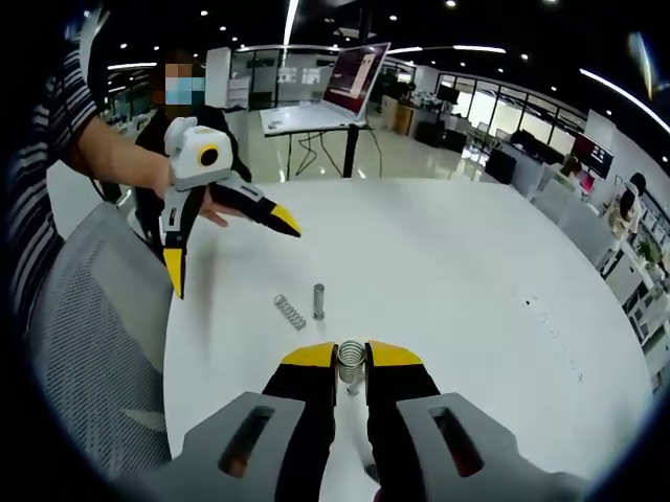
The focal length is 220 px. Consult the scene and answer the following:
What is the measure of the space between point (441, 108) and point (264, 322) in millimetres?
5473

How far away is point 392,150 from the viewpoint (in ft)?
12.02

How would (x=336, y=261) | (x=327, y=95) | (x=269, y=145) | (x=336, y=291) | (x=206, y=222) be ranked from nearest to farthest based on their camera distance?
(x=336, y=291)
(x=336, y=261)
(x=206, y=222)
(x=327, y=95)
(x=269, y=145)

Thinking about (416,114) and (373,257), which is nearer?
(373,257)

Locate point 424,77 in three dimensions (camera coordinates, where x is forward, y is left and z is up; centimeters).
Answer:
(424.3, -210.8, 442.8)

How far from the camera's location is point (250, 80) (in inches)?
150.63

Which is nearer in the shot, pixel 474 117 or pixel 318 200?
pixel 318 200

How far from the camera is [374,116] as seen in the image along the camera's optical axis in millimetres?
4459

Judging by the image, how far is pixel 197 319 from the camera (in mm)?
237

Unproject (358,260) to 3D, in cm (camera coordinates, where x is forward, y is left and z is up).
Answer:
(35.4, -2.4, -2.1)

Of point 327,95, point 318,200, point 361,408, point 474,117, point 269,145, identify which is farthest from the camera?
point 474,117

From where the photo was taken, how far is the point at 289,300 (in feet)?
0.93

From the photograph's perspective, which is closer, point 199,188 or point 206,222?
point 199,188

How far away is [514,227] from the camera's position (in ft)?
1.71

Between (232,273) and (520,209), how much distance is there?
92.9 cm

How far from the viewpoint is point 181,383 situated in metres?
0.17

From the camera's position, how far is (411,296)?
30.9 centimetres

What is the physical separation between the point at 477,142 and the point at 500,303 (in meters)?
5.39

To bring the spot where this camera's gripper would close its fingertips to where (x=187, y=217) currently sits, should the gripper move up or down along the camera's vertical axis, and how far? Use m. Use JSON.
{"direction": "up", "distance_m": 0.095}

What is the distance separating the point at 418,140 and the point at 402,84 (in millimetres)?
1500

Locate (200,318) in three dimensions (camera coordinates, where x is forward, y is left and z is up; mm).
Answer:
(240, 191, -95)

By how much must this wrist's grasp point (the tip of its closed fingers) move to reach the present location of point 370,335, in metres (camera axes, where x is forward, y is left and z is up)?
(0.132, -0.029, -0.046)

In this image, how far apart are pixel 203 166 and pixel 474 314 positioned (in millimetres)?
415

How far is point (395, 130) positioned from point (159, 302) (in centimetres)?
539.2

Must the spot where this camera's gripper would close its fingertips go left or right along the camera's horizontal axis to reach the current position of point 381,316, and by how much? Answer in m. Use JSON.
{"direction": "right", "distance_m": 0.046}

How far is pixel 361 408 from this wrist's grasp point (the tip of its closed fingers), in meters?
0.12

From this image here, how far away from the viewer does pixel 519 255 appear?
0.42 m
